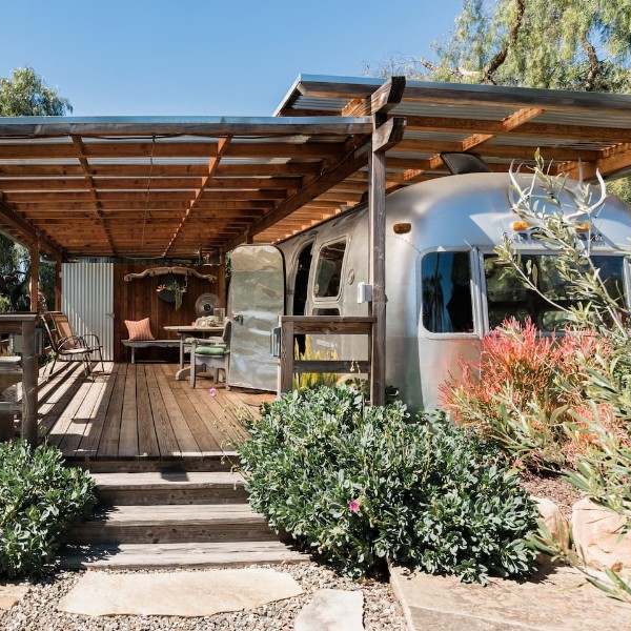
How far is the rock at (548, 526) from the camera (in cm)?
377.5
